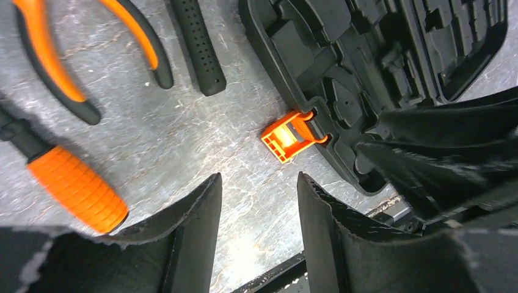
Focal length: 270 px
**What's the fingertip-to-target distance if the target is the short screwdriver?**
115 millimeters

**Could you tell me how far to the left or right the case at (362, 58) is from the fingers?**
100 millimeters right

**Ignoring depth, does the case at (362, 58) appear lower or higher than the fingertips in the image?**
Higher

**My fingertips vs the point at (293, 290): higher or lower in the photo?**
Higher

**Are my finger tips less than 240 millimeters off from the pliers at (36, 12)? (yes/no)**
Yes

